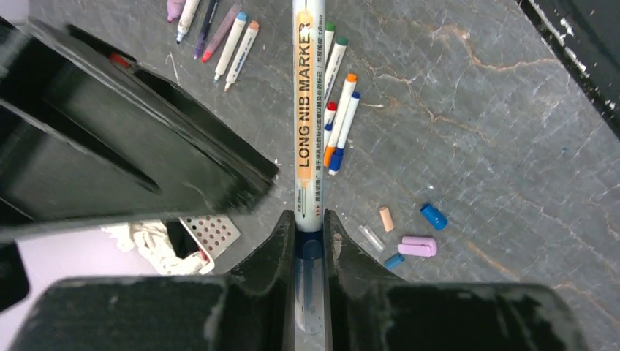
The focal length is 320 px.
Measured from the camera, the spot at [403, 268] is 0.432 metres away.
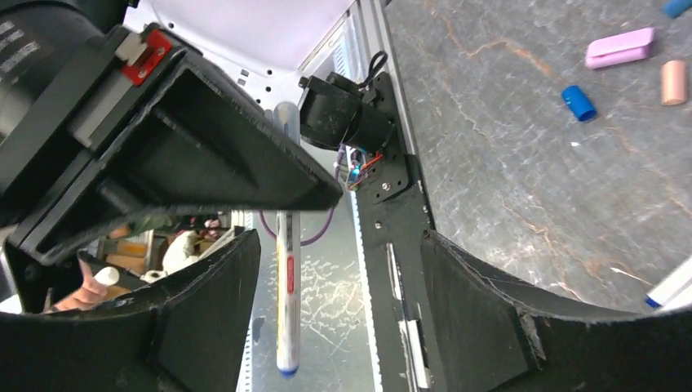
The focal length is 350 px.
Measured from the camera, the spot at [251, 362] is 0.669 metres away.
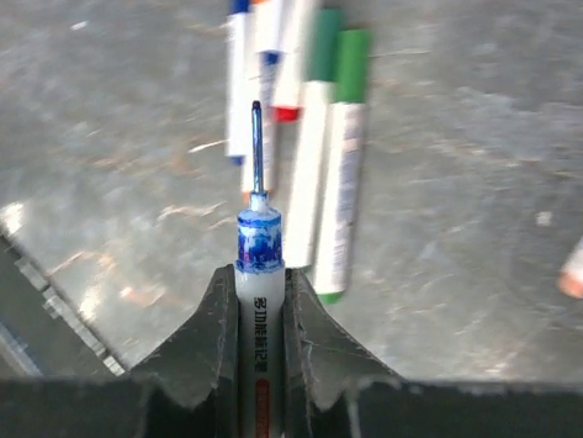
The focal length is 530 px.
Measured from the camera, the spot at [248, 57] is 0.249 metres away.
